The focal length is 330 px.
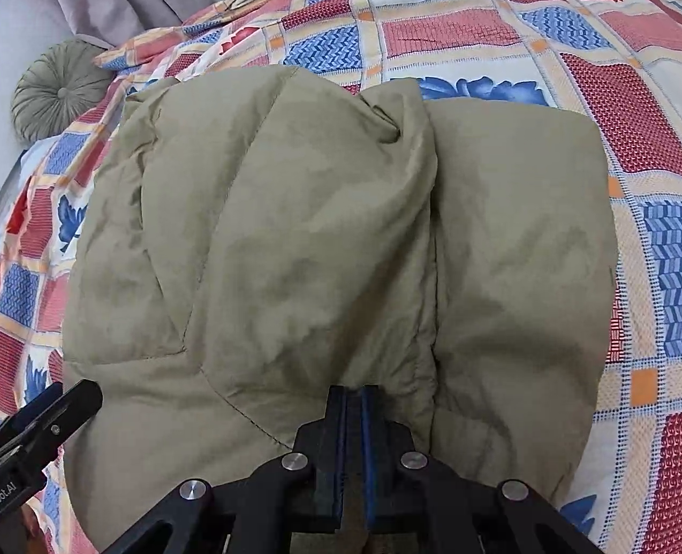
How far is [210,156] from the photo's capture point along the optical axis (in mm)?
119

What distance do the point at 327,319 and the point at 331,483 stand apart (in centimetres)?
4.7

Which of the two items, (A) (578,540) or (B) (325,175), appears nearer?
(A) (578,540)

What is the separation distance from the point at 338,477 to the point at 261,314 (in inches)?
2.16

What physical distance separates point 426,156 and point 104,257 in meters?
0.15

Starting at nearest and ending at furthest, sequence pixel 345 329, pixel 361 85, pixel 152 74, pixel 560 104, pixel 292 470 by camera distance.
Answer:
pixel 292 470 < pixel 345 329 < pixel 560 104 < pixel 361 85 < pixel 152 74

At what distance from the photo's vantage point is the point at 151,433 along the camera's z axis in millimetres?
115

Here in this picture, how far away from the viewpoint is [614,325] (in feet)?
0.40

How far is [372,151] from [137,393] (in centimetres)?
14.0

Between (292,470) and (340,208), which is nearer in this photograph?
(292,470)

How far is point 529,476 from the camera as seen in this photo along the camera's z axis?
0.08 meters

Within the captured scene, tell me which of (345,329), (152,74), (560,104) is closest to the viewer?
(345,329)

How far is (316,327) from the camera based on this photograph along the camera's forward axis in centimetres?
9.7

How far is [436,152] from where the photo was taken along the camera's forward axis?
112mm

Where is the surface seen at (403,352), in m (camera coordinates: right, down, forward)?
(0.020, 0.023, 0.100)

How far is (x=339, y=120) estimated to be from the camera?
0.373 ft

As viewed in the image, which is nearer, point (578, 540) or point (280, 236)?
point (578, 540)

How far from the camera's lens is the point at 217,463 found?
0.11 meters

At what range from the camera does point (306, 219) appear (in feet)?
0.33

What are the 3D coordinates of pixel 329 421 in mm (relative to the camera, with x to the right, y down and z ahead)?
(-4, 41, 88)

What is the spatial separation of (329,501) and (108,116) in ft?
2.39

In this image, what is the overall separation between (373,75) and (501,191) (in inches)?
10.12

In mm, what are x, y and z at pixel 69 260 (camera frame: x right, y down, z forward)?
(-408, -39, 374)
